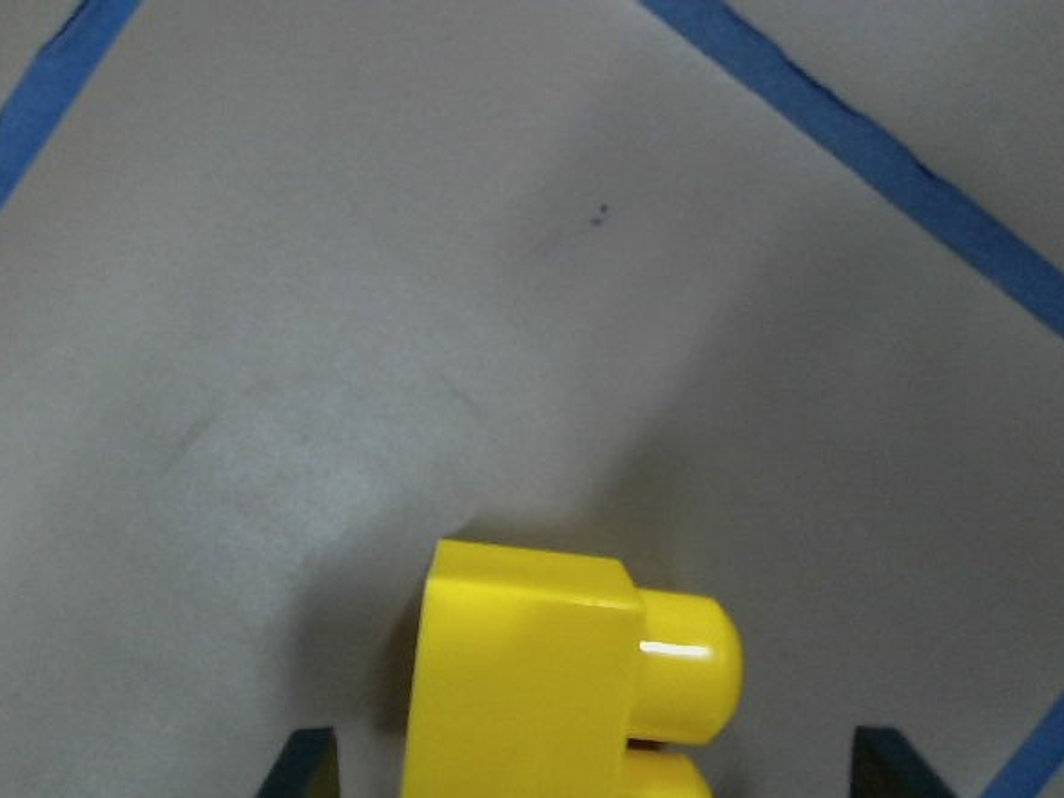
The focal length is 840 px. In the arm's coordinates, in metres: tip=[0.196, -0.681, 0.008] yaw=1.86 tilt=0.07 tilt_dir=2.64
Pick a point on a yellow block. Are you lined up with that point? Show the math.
Yellow block: pixel (550, 662)
Spot straight below the gripper: (601, 740)
Gap right in the picture ≈ -0.010 m
Gap up in the picture ≈ 0.021 m
Picture right, in the arm's axes = (cos(yaw), sin(yaw)) = (cos(1.86), sin(1.86)) = (-0.285, 0.958)
Picture up, in the arm's axes = (-sin(yaw), cos(yaw)) = (-0.958, -0.285)
Move = gap right × picture right + gap up × picture up = -0.010 × (-0.285, 0.958) + 0.021 × (-0.958, -0.285) = (-0.017, -0.016) m
New position = tip + move = (0.196, -0.681) + (-0.017, -0.016) = (0.179, -0.697) m
Distance to move = √((-0.017)² + (-0.016)²) = 0.023 m
Lined up (within 0.02 m)? 0.023 ≥ 0.02, so no
